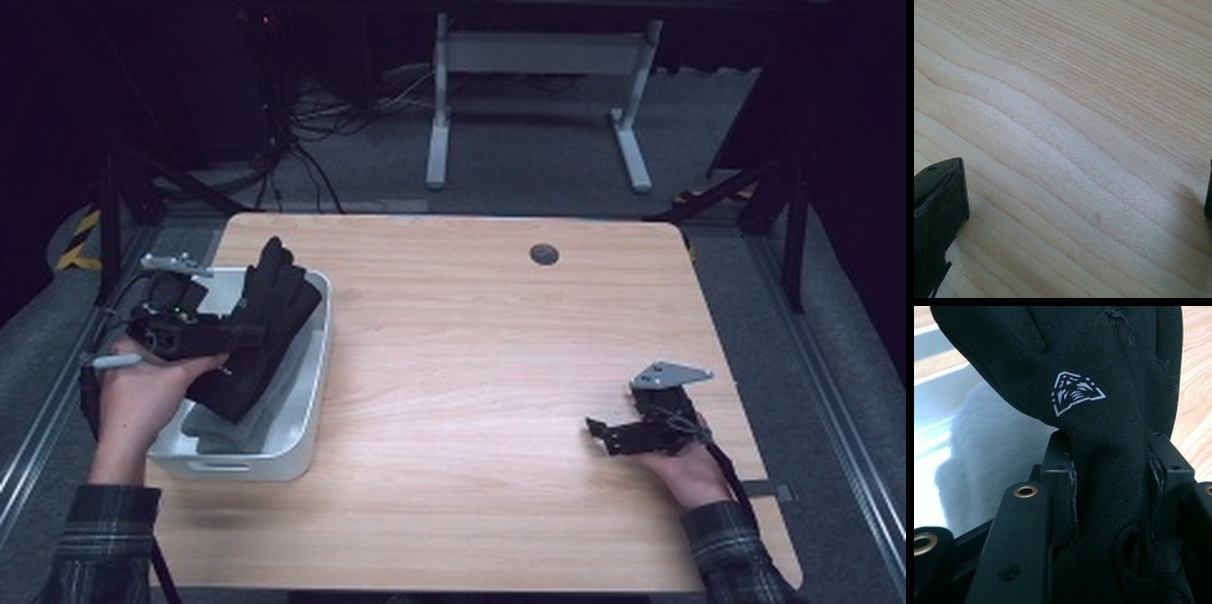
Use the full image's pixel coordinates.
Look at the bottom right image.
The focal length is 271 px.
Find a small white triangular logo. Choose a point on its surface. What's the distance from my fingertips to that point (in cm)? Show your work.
Where the fingertips would meet: pixel (1112, 459), depth ≈ 11.2 cm
Small white triangular logo: pixel (1075, 394), depth ≈ 9.3 cm
Ahead = object depth - fingertip depth = 9.3 - 11.2 = -1.9 cm
Right of the fingertips ≈ -1.4 cm
Down from the fingertips ≈ -2.3 cm
Total distance = √(ahead² + right² + down²) = √((-1.9)² + (-1.4)² + (-2.3)²) = 3.3 cm
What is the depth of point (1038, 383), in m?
0.096
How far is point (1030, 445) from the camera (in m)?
0.259
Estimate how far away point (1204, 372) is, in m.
0.349
